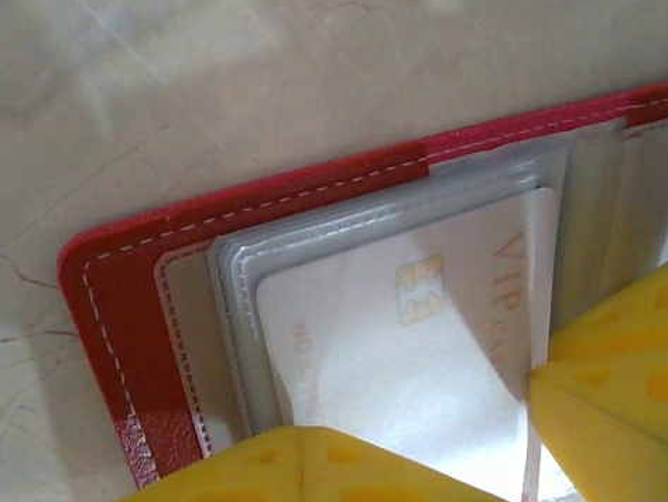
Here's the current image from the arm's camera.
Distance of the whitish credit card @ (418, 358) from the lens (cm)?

Approx. 9.8 cm

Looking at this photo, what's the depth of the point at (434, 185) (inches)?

Approx. 3.5 in

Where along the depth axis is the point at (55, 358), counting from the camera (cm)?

Approx. 7.9 cm

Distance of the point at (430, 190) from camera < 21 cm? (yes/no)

Yes

